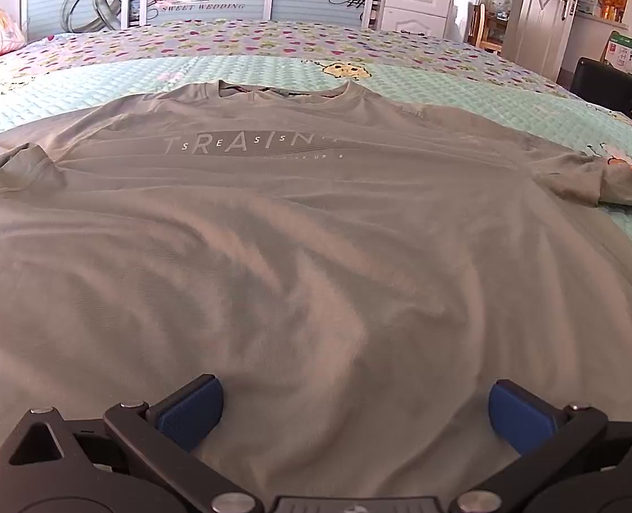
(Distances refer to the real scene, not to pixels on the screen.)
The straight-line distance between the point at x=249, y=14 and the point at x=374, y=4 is 67.9 cm.
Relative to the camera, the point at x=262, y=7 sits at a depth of 193.9 cm.
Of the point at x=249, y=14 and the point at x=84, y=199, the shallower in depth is the point at x=84, y=199.
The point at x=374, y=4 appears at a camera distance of 198.9 cm.
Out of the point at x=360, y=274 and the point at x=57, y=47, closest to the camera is the point at x=360, y=274.
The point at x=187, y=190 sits 22.1 cm from the camera.
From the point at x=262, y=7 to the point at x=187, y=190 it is 216.8 cm.
